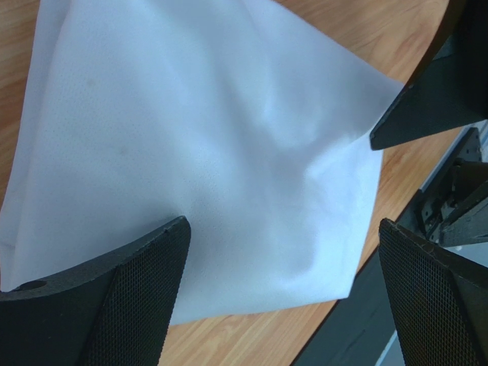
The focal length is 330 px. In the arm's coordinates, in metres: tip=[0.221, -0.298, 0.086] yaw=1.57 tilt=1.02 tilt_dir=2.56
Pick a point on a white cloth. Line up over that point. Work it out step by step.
White cloth: at (204, 110)
Spot straight below the gripper: (234, 216)
Error right in the image ≈ -0.014 m
Error up in the image ≈ 0.056 m
Image right, in the arm's axes = (cos(yaw), sin(yaw)) = (cos(1.57), sin(1.57)) = (0.001, 1.000)
Image up, in the arm's axes = (-sin(yaw), cos(yaw)) = (-1.000, 0.001)
Move = error right * image right + error up * image up = -0.014 * (0.001, 1.000) + 0.056 * (-1.000, 0.001) = (-0.056, -0.014) m
Goal = tip + move = (0.221, -0.298) + (-0.056, -0.014) = (0.165, -0.312) m
Distance to move = sqrt((-0.056)^2 + (-0.014)^2) = 0.058 m
Lined up before moving (within 0.02 m)? 0.058 >= 0.02, so no
